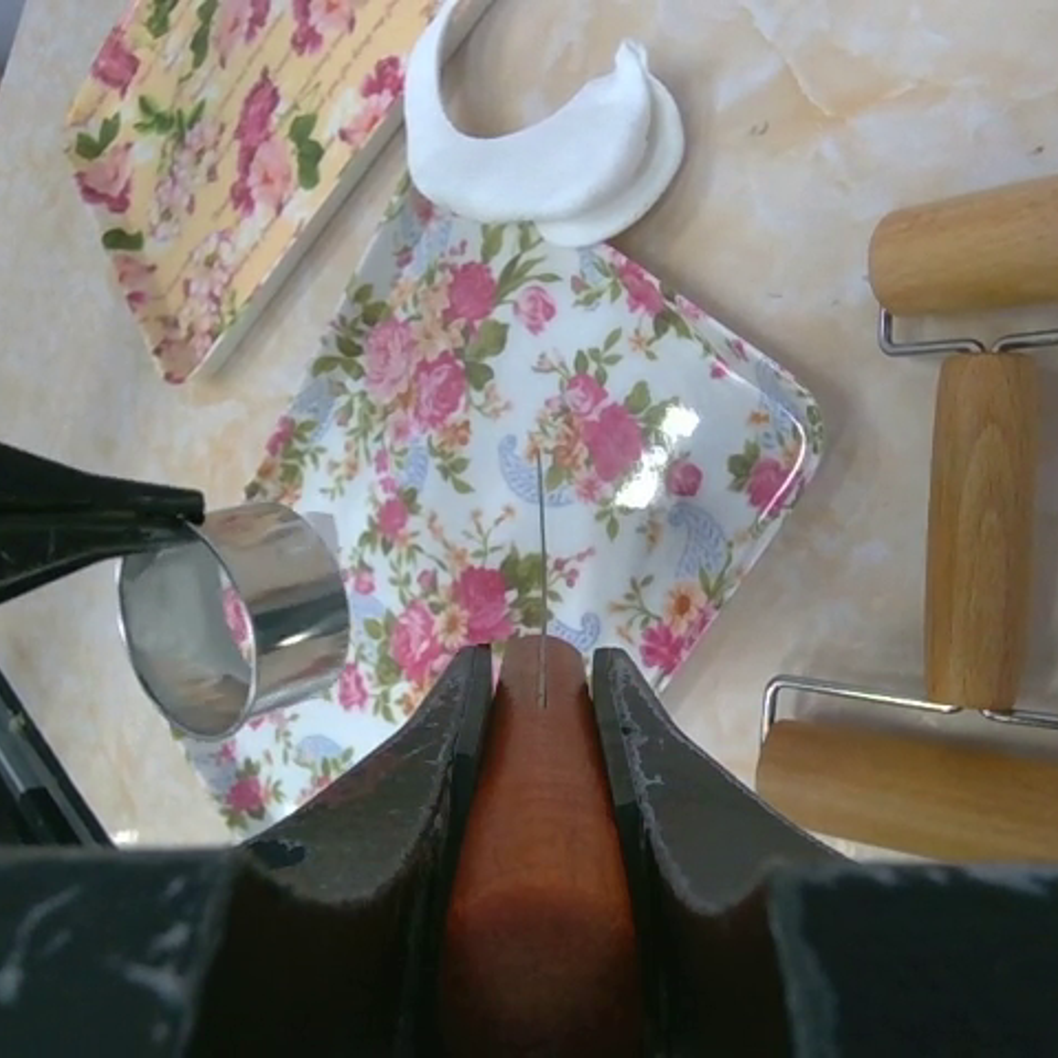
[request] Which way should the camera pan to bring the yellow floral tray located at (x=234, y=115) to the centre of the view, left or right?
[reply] left
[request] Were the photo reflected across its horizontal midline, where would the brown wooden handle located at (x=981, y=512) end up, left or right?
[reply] right
